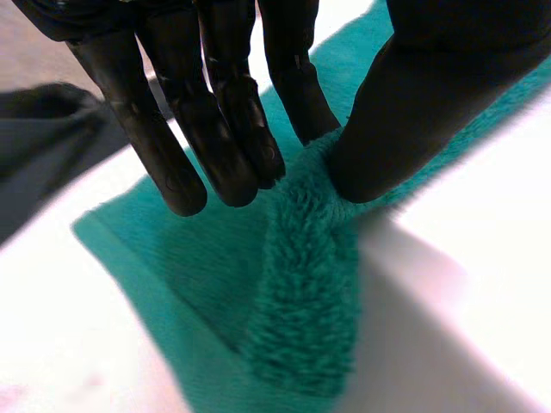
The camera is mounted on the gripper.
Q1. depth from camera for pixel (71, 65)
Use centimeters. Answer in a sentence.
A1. I'd estimate 56.2 centimetres.

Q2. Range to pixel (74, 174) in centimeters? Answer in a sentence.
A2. The depth is 30.0 centimetres.

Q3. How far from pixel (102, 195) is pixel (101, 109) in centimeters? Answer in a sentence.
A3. They're about 11.3 centimetres apart.

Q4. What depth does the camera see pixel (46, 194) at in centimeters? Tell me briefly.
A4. 27.7 centimetres, roughly.

